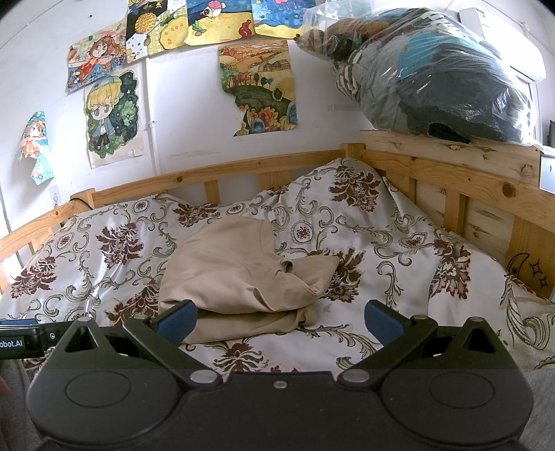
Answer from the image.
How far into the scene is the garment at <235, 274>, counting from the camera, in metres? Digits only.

0.397

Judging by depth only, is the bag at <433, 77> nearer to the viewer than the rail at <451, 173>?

yes

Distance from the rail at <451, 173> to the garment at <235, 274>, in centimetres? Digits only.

47.2

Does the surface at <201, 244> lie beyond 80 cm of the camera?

no

